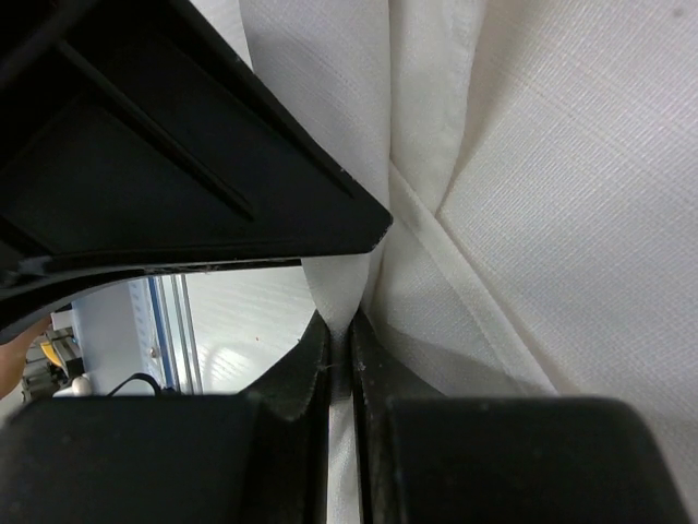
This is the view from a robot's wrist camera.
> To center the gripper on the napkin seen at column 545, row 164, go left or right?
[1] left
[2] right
2
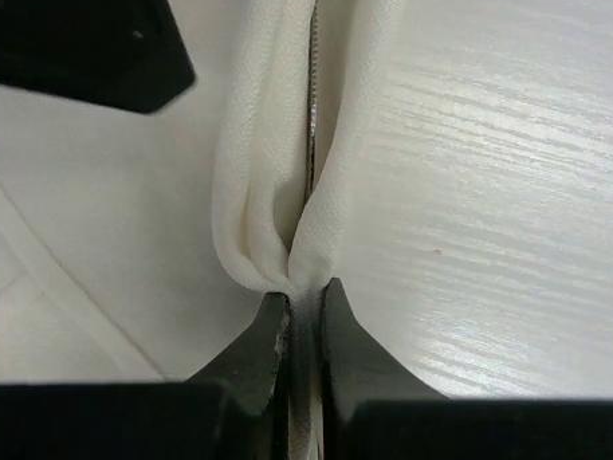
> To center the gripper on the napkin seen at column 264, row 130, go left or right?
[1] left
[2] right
1
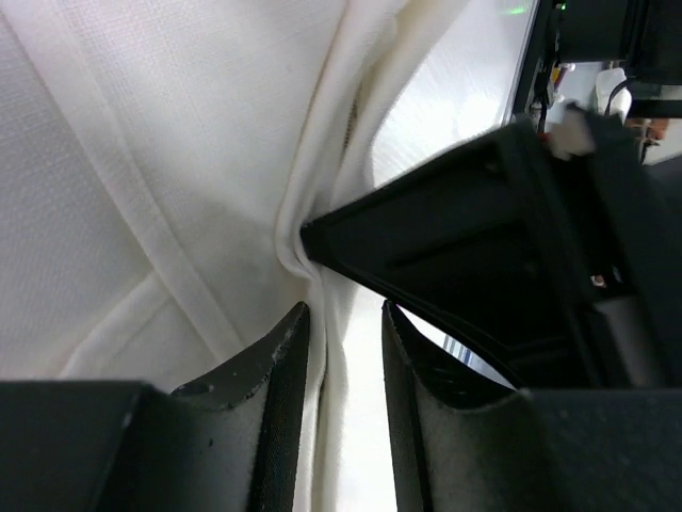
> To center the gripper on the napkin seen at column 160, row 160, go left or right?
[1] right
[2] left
2
